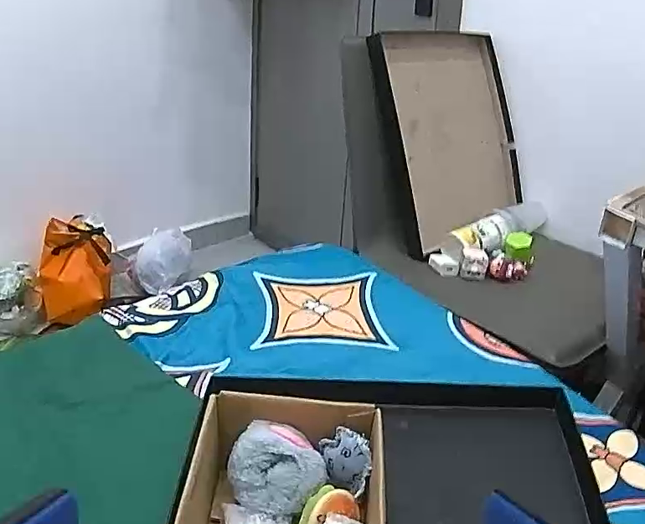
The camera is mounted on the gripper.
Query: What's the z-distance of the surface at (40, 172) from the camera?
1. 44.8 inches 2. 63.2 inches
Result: 2.
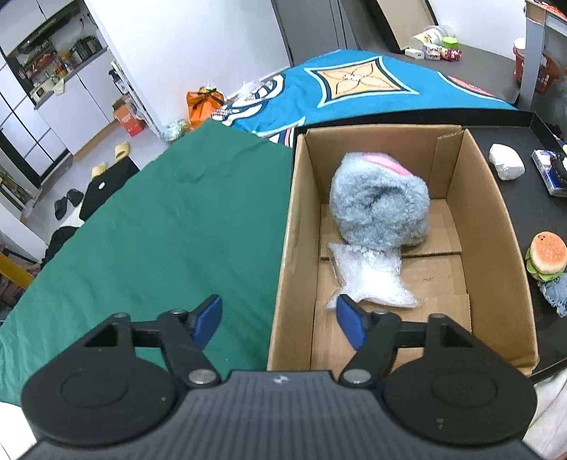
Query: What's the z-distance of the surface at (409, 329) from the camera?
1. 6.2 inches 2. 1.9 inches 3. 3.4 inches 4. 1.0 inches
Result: 3.
